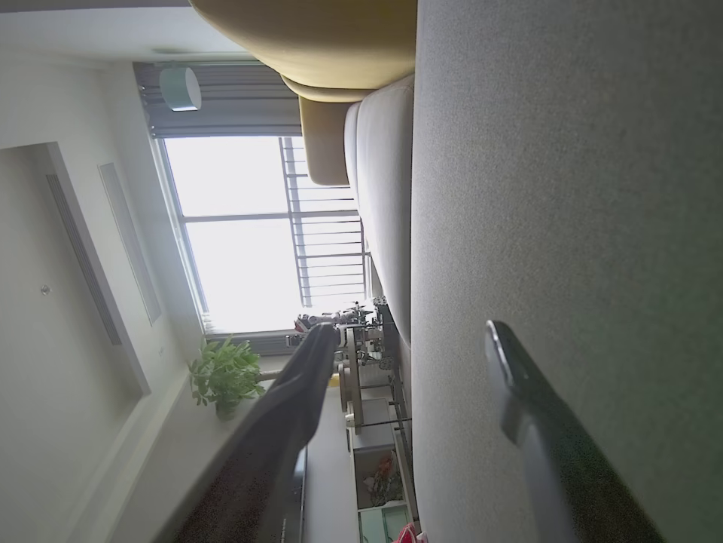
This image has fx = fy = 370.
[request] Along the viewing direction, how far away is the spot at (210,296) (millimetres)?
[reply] Roughly 3812 millimetres
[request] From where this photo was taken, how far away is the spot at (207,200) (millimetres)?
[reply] Roughly 3435 millimetres
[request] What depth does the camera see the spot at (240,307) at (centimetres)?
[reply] Roughly 387.3 centimetres
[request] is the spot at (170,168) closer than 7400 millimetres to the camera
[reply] Yep
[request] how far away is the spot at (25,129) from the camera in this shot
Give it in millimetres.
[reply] Roughly 2349 millimetres
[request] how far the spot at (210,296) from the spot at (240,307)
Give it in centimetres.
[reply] Roughly 29.9 centimetres
